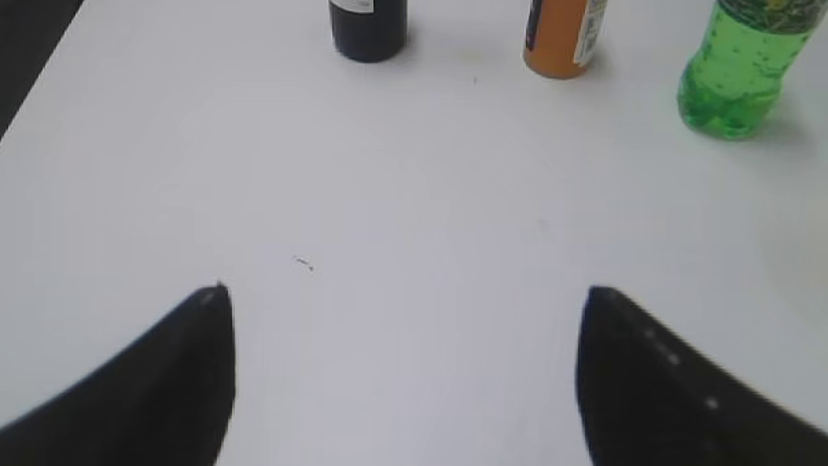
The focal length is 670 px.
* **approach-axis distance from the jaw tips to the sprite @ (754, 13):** 0.27 m
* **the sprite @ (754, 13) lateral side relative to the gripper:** right
